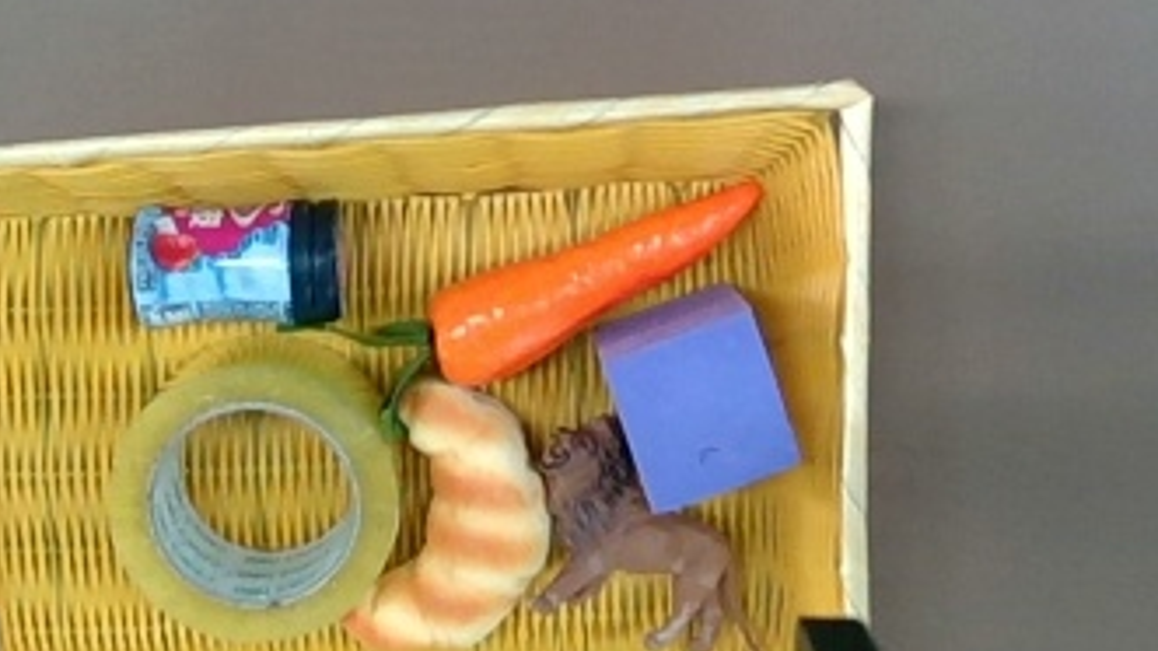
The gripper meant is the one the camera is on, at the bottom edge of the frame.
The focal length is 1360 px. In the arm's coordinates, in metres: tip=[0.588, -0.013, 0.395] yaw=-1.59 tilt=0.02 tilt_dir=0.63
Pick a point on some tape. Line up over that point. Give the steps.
Tape: pixel (264, 488)
Where the gripper would land: (477, 209)
Offset right in the image: about -0.092 m
Offset up in the image: about -0.119 m
Image right, in the arm's axes = (cos(yaw), sin(yaw)) = (cos(-1.59), sin(-1.59)) = (-0.019, -1.000)
Image up, in the arm's axes = (-sin(yaw), cos(yaw)) = (1.000, -0.019)
Move = offset right * image right + offset up * image up = -0.092 * (-0.019, -1.000) + (-0.119) * (1.000, -0.019) = (-0.117, 0.094) m
Goal = tip + move = (0.588, -0.013) + (-0.117, 0.094) = (0.471, 0.081) m
Length of the move = sqrt((-0.117)^2 + 0.094^2) = 0.150 m
Lined up already (within 0.02 m)? 0.150 >= 0.02, so no
